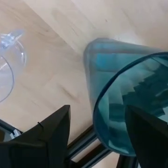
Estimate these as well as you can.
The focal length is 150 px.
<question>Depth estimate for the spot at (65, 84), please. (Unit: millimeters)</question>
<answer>About 269 mm.</answer>
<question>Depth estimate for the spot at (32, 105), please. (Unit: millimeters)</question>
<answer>About 276 mm.</answer>
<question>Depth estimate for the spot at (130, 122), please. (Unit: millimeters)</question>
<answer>About 94 mm.</answer>
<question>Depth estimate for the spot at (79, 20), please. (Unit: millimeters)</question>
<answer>About 228 mm.</answer>
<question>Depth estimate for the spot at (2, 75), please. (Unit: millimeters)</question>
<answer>About 243 mm.</answer>
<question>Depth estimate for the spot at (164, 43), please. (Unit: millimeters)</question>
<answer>About 267 mm.</answer>
